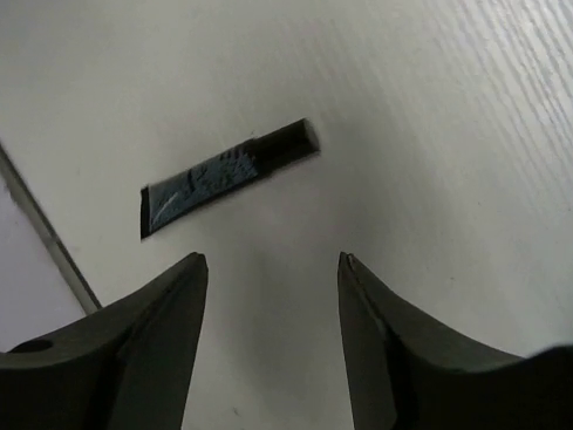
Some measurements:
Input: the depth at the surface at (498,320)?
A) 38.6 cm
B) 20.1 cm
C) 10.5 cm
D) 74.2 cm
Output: B) 20.1 cm
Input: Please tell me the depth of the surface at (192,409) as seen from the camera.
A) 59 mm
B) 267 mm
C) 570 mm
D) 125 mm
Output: B) 267 mm
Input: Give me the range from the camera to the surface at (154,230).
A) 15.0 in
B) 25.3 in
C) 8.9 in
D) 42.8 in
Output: C) 8.9 in
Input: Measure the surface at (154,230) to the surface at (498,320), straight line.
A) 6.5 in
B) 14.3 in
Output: A) 6.5 in
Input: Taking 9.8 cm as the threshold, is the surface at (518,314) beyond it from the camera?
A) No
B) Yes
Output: B) Yes
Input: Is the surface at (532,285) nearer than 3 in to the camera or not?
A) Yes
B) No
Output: B) No
